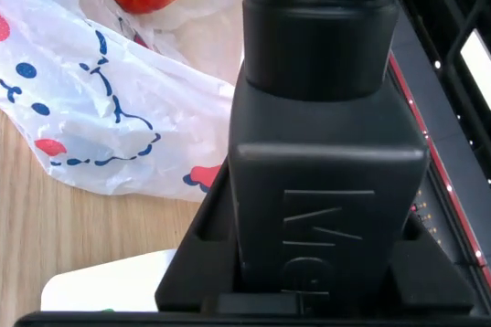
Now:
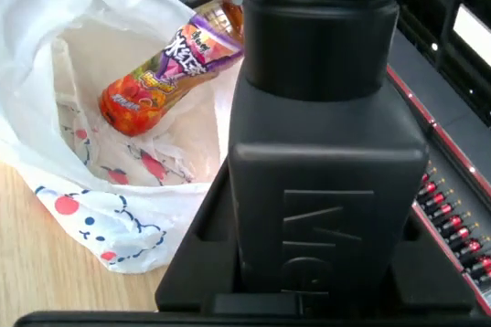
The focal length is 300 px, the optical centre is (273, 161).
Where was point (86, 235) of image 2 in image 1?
[14, 94]
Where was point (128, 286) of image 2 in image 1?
[76, 208]
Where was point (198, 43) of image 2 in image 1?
out of view
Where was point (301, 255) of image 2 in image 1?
on the gripper
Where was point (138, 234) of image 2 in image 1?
[113, 124]
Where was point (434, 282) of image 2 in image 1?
on the gripper
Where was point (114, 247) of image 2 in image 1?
[64, 135]
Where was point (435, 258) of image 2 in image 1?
on the gripper
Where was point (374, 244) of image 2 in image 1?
on the gripper
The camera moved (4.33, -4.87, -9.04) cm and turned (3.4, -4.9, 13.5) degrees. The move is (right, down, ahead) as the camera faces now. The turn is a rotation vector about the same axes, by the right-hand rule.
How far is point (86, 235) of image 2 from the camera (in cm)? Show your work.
Match in image 1: (14, 94)
Lens distortion: small
Corrected for the turn = (14, 94) rotated by (-3.4, 4.9, -13.5) degrees = (51, 171)
Shift in y = 171 - 235 = -64 px
Pixels from centre = 171 - 161 = 10 px
Depth = (focal length · move down - pixels from centre · move ahead) / shift = (300 · (-4.87) - 10 · (-9.04)) / (-64) = (-1461 - (-90.4)) / (-64) = -1370.6 / (-64) = 21.4 cm
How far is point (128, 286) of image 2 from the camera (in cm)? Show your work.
Match in image 1: (76, 208)
Lens distortion: small
Corrected for the turn = (76, 208) rotated by (-3.4, 4.9, -13.5) degrees = (126, 264)
Shift in y = 264 - 286 = -22 px
Pixels from centre = 264 - 161 = 103 px
Depth = (focal length · move down - pixels from centre · move ahead) / shift = (300 · (-4.87) - 103 · (-9.04)) / (-22) = (-1461 - (-931.12)) / (-22) = -529.88 / (-22) = 24.1 cm
